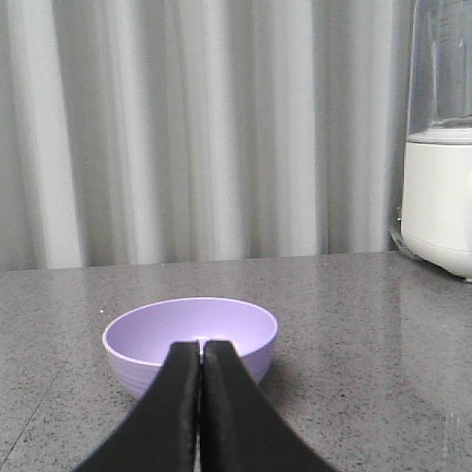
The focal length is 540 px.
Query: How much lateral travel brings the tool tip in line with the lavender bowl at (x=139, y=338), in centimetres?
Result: About 5.2 cm to the left.
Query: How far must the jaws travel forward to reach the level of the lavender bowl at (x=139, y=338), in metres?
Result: About 0.295 m, forward only.
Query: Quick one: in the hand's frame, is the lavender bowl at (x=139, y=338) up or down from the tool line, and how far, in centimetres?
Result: Shift 16.5 cm down.
